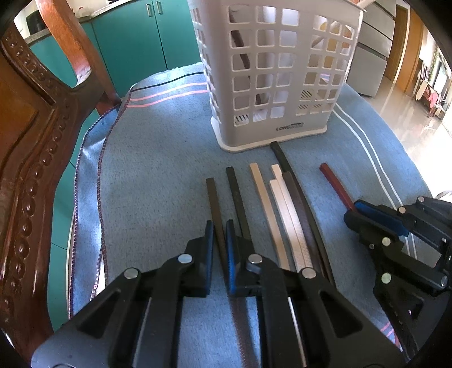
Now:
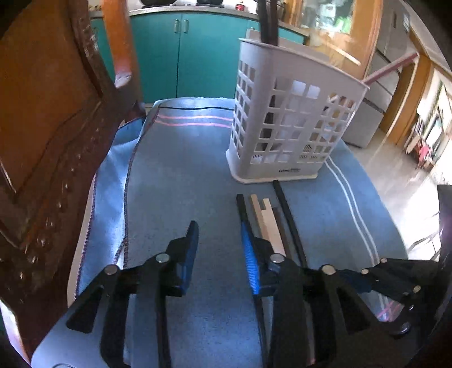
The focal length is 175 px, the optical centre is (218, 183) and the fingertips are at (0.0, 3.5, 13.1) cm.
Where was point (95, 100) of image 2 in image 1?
[47, 109]
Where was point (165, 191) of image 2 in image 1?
[142, 182]
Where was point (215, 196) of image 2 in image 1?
[201, 175]
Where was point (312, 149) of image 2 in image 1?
[312, 95]
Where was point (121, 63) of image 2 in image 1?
[79, 62]
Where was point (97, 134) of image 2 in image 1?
[54, 143]
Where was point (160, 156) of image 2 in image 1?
[134, 144]
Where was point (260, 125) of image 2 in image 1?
[229, 74]
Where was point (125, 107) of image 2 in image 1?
[88, 104]
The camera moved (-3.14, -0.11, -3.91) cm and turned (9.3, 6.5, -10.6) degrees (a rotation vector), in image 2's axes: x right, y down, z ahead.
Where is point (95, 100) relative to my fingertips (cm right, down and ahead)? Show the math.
Same point in image 1: (47, 109)
Lens distortion: too large to triangulate
Depth by eye ≈ 12.0 cm
Right of the camera ≈ -11.5 cm
Down from the camera ≈ -7.8 cm
From the fingertips = (right, down, depth) - fingertips = (-11.5, -7.8, 12.0) - (0.0, 3.5, 13.1) = (-11.5, -11.3, -1.1) cm
Is that point where the fingertips would close? no
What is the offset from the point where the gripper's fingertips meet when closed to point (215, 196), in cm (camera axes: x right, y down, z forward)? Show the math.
Same point in image 1: (201, 175)
Lens distortion: small
Corrected for the turn = (201, 175) rotated by (-9.3, -6.5, 10.6) degrees = (180, 199)
Disparity in x = 180 - 215 = -35 px
Pixels from centre = 180 - 218 = -38 px
Depth = (focal length * move right - pixels from centre * move ahead) / disparity = (175 * (-3.14) - (-38) * (-3.91)) / (-35) = (-549.5 - 148.58) / (-35) = -698.08 / (-35) = 19.9 cm
Right of the camera = (x - centre x) * depth / focal length = (215 - 218) * 19.9 / 175 = -0.3 cm
Down from the camera = (y - centre y) * depth / focal length = (196 - 183) * 19.9 / 175 = 1.5 cm
From the fingertips = (right, down, depth) - fingertips = (-0.3, 1.5, 19.9) - (0.0, 3.5, 13.1) = (-0.3, -2.0, 6.8) cm
Is that point where the fingertips would close? no
